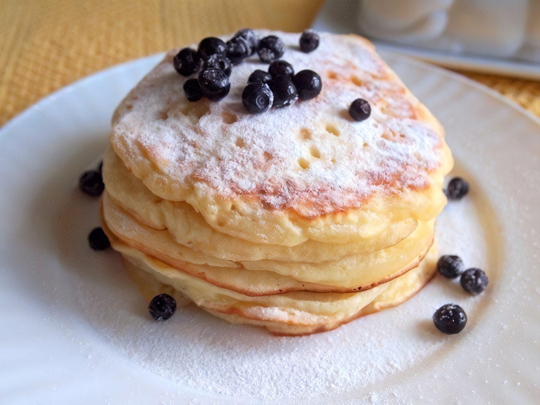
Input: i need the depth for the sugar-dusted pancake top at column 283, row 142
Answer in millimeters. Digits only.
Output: 207
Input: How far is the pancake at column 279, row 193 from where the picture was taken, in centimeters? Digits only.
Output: 19.6
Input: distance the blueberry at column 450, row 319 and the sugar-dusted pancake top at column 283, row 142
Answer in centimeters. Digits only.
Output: 7.3
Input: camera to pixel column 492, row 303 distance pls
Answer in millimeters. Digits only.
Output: 218
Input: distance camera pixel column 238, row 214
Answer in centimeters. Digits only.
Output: 19.3
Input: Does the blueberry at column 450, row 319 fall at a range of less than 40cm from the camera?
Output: yes
